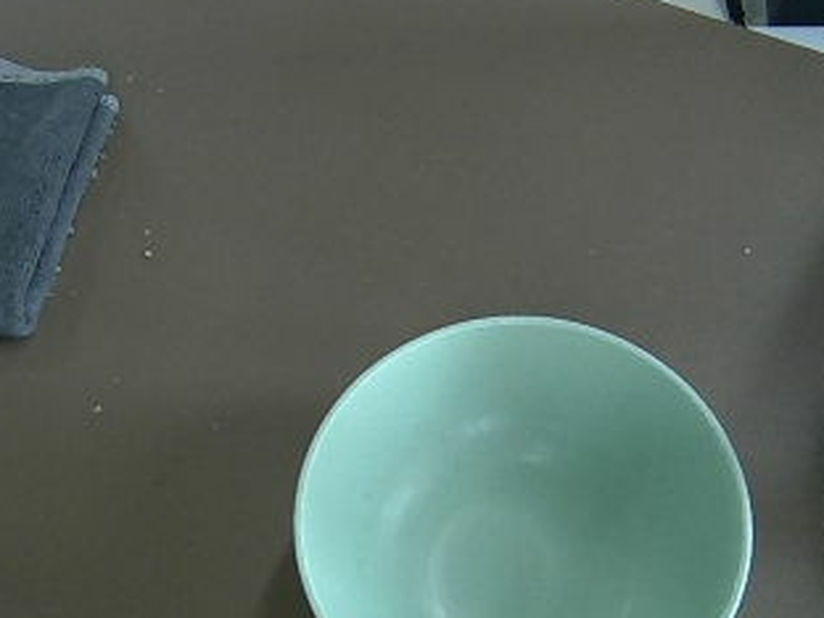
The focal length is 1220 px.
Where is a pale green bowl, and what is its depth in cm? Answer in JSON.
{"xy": [521, 500], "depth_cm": 41.2}
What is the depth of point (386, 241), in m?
0.47
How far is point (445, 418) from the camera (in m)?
0.41
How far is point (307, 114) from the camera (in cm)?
49.9
